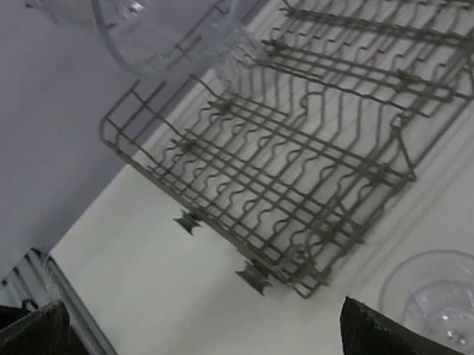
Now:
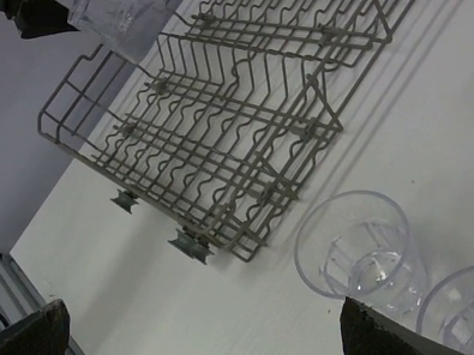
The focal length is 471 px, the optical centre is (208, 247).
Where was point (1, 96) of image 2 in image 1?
[65, 97]
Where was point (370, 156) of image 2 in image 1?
[443, 210]
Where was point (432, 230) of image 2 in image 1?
out of view
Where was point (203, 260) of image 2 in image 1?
[261, 291]
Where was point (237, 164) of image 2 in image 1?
[300, 198]
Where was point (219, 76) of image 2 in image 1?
[286, 105]
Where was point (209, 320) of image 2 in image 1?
[262, 351]
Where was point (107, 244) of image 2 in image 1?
[157, 257]
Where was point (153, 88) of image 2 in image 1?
[216, 107]
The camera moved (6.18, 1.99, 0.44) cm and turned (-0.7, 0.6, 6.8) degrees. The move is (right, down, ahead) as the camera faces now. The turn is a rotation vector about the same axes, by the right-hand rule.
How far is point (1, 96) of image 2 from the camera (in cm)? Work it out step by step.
In image 1: (65, 97)
Lens distortion: small
Corrected for the turn = (65, 97) rotated by (0.7, -0.6, -6.8) degrees = (42, 109)
Shift in x = 42 - 1 = 41 px
Pixels from centre = 42 - 208 = -166 px
Depth = (focal length × move right - pixels from centre × move ahead) / shift = (471 × 6.18 - (-166) × 0.44) / 41 = (2910.78 - (-73.04)) / 41 = 2983.82 / 41 = 72.8 cm
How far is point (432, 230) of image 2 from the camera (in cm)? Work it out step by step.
In image 1: out of view, so can't triangulate
Estimated depth ≈ 38.8 cm
